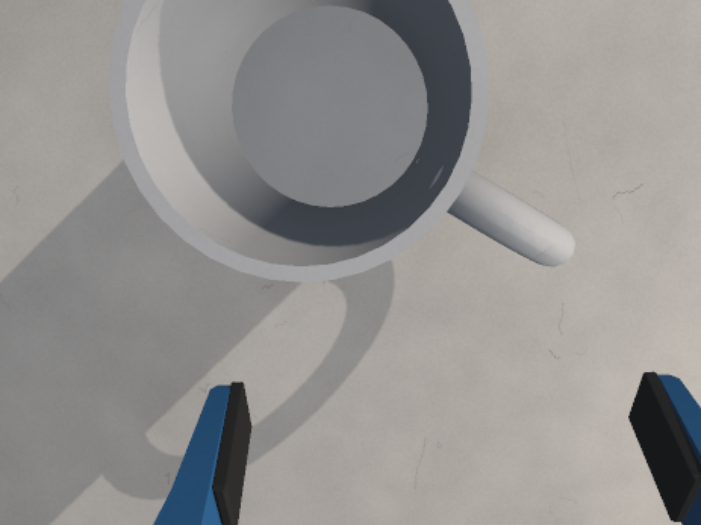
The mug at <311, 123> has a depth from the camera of 211 mm.
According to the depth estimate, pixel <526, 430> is 233 mm from the camera.
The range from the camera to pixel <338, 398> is 233 mm.
